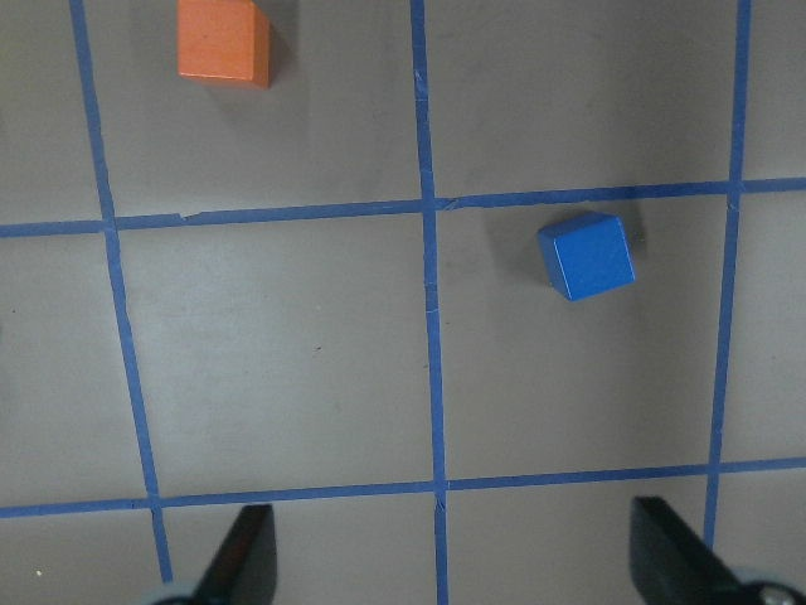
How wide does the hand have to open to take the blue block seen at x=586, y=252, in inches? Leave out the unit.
2.3
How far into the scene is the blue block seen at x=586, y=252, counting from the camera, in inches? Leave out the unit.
16.2
